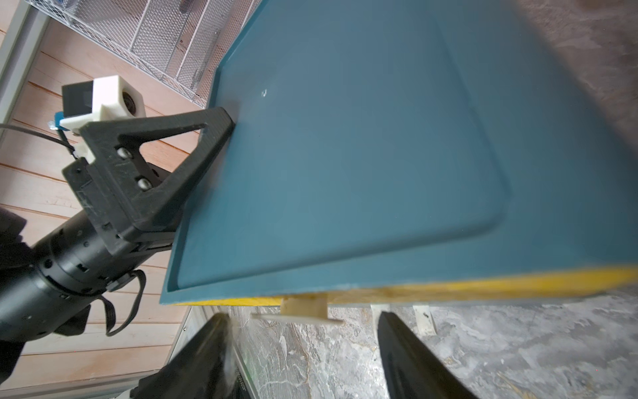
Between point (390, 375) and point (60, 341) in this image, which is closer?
point (390, 375)

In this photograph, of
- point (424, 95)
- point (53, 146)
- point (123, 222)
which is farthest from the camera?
point (53, 146)

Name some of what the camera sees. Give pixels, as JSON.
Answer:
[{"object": "white tab handle", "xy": [299, 310]}]

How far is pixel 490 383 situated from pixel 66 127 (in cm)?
38.5

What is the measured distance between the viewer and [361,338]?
0.27 metres

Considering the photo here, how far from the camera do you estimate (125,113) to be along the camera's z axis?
0.551ft

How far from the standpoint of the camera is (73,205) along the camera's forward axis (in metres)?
0.42

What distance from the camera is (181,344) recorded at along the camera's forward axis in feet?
1.94

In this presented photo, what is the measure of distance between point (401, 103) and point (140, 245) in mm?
162

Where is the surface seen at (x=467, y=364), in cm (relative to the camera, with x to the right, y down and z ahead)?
(14.3, 13.8, 19.7)

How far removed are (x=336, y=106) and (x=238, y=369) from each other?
479 mm

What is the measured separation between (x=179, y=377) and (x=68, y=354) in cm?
69.3

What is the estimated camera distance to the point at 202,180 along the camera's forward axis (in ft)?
0.49

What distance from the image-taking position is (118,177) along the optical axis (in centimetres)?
12.3

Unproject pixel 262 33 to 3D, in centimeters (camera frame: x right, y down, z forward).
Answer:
(-3.2, -11.3, 16.6)

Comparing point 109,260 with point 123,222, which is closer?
point 123,222

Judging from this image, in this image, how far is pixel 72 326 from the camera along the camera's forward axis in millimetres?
178

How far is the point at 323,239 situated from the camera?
7.0 cm
